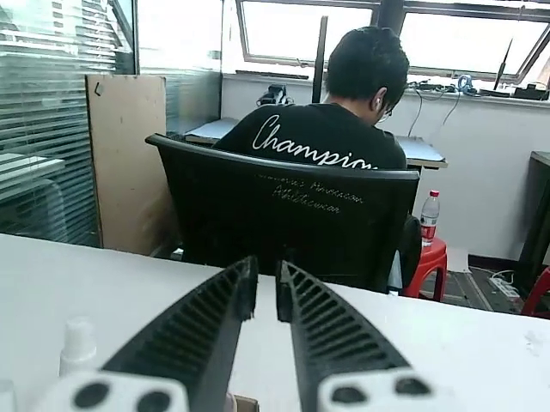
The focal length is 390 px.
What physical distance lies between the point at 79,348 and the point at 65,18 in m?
1.232

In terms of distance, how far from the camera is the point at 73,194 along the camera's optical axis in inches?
49.67

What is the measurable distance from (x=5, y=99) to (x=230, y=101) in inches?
45.98

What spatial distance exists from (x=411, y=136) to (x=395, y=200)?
1421 millimetres

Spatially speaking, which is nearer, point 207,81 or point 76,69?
point 76,69

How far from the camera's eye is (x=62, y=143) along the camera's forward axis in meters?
1.212

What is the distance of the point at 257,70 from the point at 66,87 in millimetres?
1025

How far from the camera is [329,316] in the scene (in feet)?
0.339

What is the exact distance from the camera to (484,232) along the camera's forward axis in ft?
6.520

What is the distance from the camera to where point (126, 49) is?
141.7 centimetres

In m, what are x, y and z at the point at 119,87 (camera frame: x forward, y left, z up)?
(1.185, 0.498, 0.361)

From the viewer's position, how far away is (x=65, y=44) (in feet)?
3.834

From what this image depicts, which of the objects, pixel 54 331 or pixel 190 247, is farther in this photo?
pixel 190 247

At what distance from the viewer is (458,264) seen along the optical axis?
6.583ft

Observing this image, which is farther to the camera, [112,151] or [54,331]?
[112,151]

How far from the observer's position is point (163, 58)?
61.02 inches

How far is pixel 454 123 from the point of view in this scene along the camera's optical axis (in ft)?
6.053

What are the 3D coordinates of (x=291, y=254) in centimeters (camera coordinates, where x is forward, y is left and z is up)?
(73.7, -1.6, -9.2)

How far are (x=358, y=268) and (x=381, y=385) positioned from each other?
683 mm

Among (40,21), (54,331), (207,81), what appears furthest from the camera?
(207,81)

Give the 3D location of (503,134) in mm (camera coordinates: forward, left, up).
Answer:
(1809, -1021, 335)

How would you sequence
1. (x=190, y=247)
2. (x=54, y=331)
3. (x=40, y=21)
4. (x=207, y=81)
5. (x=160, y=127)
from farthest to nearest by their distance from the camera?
(x=207, y=81) → (x=160, y=127) → (x=40, y=21) → (x=190, y=247) → (x=54, y=331)
